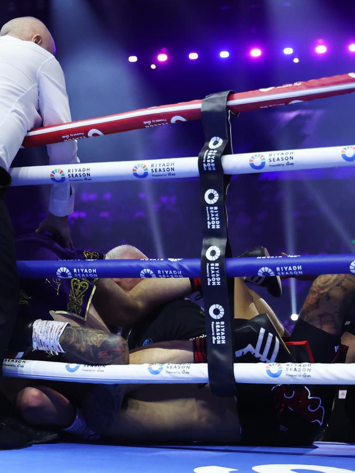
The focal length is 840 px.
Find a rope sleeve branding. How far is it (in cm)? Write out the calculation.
Position in the image: (217, 245)
Endpoints: (212, 96), (219, 394)
Span in pixels = sqrt((219 - 212)**2 + (394 - 96)**2) = 298 px
Physical span ~ 100.0 cm
Depth = focal length * physical span / span in pixels = 840 * 100.0 / 298 = 281.9 cm
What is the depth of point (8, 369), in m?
2.94
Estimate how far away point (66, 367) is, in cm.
286.4
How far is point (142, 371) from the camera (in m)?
2.77
